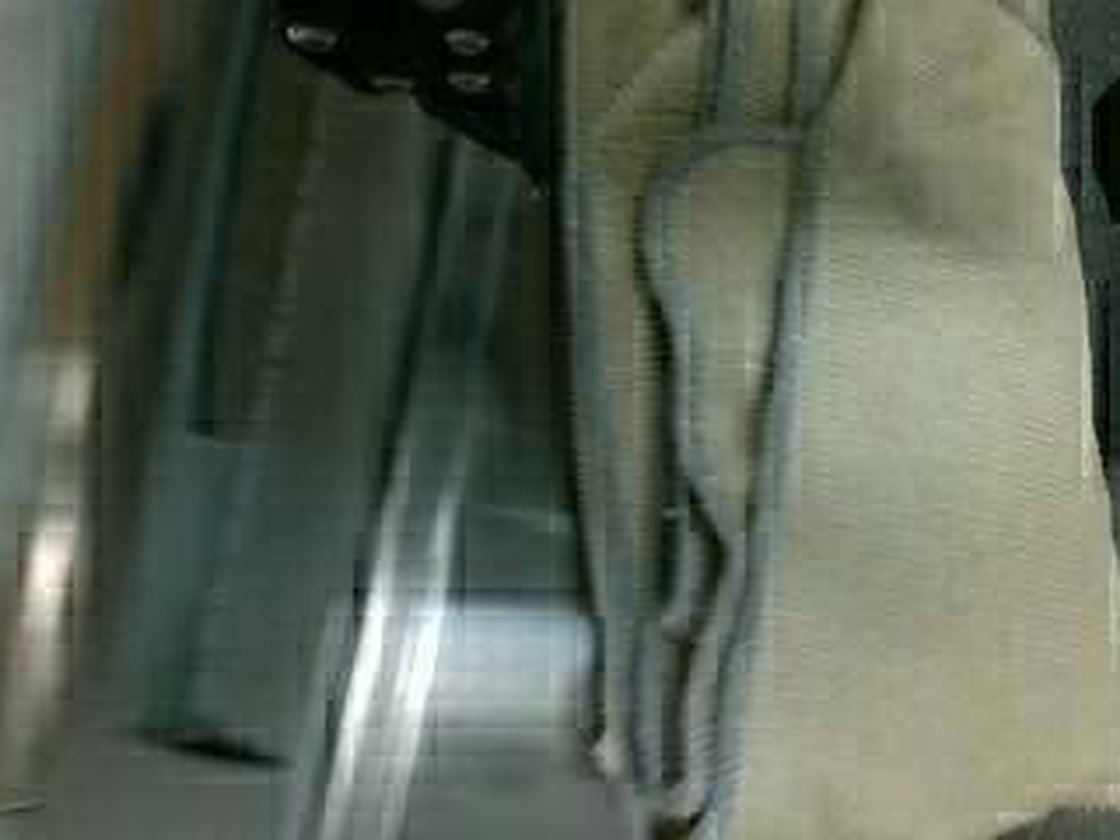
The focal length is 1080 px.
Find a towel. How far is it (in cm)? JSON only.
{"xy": [873, 673], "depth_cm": 19.4}
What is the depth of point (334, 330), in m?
0.20
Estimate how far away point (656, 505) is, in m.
0.20
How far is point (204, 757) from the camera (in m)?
0.17
